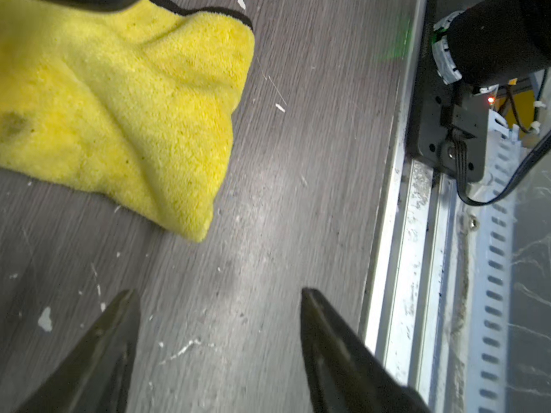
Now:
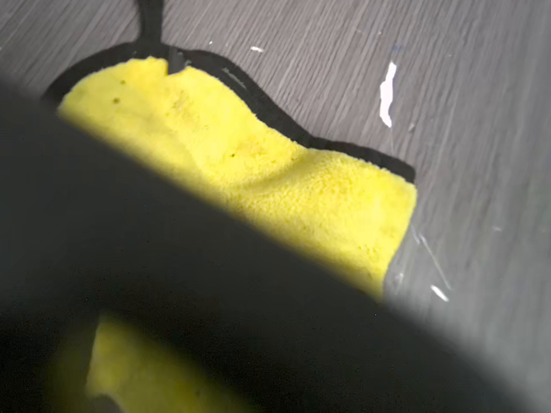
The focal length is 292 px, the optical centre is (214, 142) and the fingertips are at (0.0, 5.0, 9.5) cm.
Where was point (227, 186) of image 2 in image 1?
[133, 44]
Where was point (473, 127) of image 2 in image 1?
[297, 7]
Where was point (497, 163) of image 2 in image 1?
[312, 29]
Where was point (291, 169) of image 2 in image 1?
[174, 29]
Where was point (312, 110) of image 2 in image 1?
out of view
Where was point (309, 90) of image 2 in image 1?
out of view
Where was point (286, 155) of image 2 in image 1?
[171, 22]
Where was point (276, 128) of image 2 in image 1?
[163, 6]
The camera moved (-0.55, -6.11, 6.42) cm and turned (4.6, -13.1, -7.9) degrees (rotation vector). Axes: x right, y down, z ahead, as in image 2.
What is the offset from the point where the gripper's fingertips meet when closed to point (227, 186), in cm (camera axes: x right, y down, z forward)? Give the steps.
In image 1: (133, 44)
Lens distortion: small, but non-square pixels can throw off triangulation
Depth ≈ 12.2 cm
Right of the camera = (x − centre x) × depth / focal length = (227 − 214) × 12.2 / 292 = 0.5 cm
Down from the camera = (y − centre y) × depth / focal length = (186 − 142) × 12.2 / 292 = 1.8 cm
Offset = (right, down, depth) − fingertips = (0.5, 1.8, 12.2) − (0.0, 5.0, 9.5) = (0.5, -3.2, 2.7) cm
Is that point where the fingertips would close? no
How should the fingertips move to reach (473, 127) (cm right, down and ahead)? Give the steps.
In image 1: (297, 7)
Lens distortion: small, but non-square pixels can throw off triangulation
Depth ≈ 15.1 cm
Right of the camera = (x − centre x) × depth / focal length = (473 − 214) × 15.1 / 292 = 13.4 cm
Down from the camera = (y − centre y) × depth / focal length = (127 − 142) × 15.1 / 292 = -0.8 cm
Offset = (right, down, depth) − fingertips = (13.4, -0.8, 15.1) − (0.0, 5.0, 9.5) = (13.4, -5.8, 5.6) cm
Is that point where the fingertips would close? no
